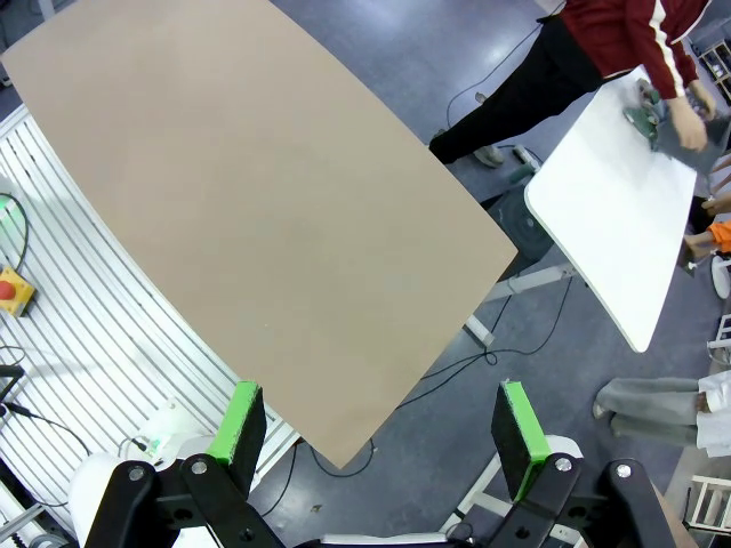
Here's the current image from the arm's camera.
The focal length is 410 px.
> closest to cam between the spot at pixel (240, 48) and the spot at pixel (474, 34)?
the spot at pixel (240, 48)
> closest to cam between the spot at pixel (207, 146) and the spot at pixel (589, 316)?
the spot at pixel (207, 146)
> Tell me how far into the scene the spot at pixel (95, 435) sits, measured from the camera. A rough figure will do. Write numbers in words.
sixty-six centimetres
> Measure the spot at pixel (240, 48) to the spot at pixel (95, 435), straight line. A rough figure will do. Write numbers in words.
eighty-seven centimetres
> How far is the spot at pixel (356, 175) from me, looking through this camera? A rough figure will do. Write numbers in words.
eighty centimetres
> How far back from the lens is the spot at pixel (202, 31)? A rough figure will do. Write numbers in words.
seventy-five centimetres
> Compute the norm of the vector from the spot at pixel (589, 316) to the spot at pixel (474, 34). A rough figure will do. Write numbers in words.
one hundred ninety centimetres
